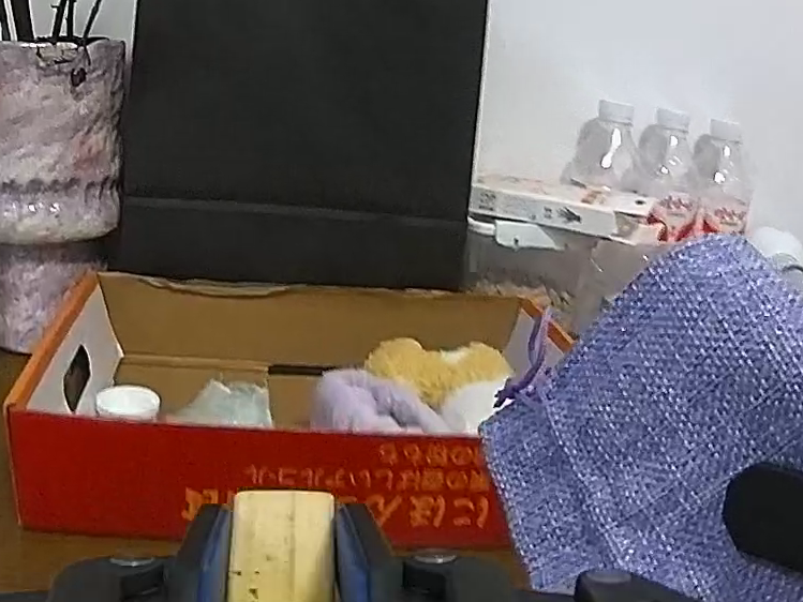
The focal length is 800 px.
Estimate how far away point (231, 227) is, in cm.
58.3
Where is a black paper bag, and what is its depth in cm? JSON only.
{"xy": [302, 88], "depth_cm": 55.2}
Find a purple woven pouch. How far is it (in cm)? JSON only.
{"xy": [708, 373], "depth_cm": 15.4}
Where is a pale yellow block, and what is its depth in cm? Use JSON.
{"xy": [285, 532], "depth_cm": 13.1}
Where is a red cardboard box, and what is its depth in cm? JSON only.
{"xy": [88, 475], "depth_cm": 37.9}
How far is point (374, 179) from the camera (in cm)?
57.2
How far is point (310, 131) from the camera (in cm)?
56.2
